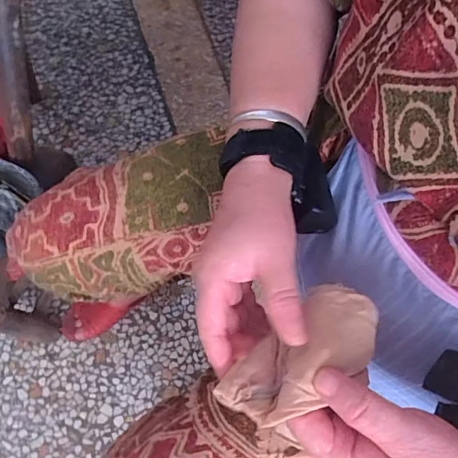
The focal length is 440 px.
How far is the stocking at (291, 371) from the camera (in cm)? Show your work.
Opposite edges: (251, 419), (373, 301)
Actual size ≈ 9.9 cm
Size in the image = sqrt((373 - 251)^2 + (419 - 301)^2) = 170 px
Depth = focal length * actual size / size in the image = 440 * 9.9 / 170 = 25.6 cm
